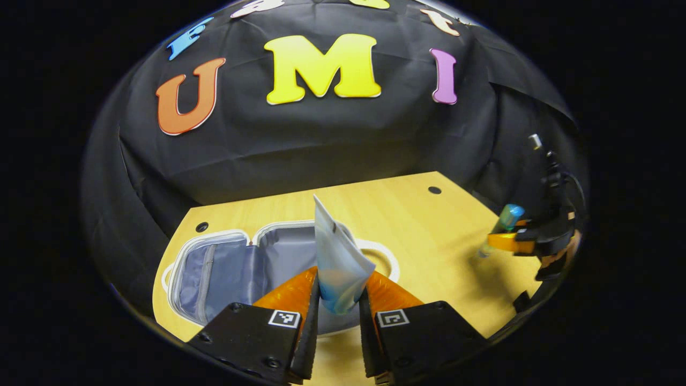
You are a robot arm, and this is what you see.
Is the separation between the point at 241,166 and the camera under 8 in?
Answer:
no
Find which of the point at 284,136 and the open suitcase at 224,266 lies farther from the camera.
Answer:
the point at 284,136
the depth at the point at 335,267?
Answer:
about 3.7 in
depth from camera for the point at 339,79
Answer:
about 14.8 in
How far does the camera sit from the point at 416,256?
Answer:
about 12.3 in
